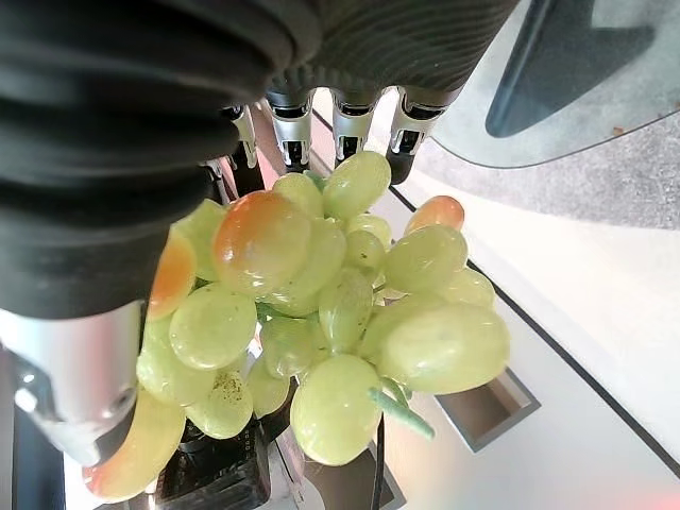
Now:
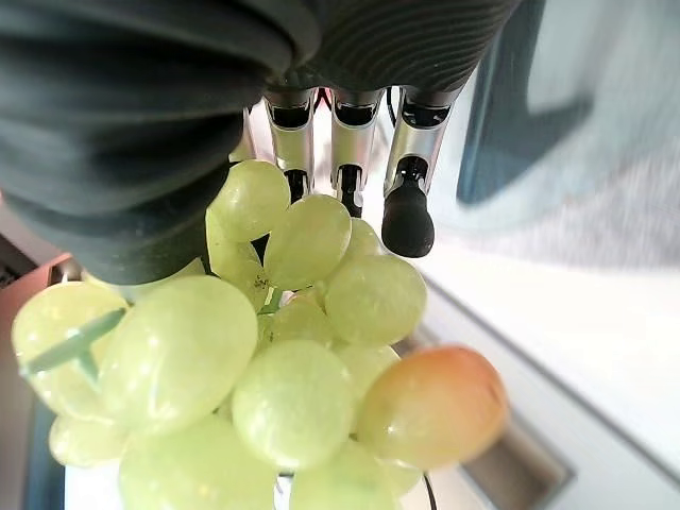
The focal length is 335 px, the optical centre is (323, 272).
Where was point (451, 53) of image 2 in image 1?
on the gripper
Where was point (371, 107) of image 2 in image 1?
on the gripper
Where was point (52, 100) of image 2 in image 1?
on the gripper
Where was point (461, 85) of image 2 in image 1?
on the gripper
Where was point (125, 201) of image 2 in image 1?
on the gripper
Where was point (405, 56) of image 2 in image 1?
on the gripper
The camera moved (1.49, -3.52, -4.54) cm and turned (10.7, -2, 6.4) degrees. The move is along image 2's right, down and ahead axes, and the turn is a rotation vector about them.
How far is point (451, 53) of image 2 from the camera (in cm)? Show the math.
Same point in image 1: it moves with the camera, so can't triangulate
Depth by eye ≈ 7.4 cm
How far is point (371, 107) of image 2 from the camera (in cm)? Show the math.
Same point in image 1: it moves with the camera, so can't triangulate
Depth by eye ≈ 14.3 cm
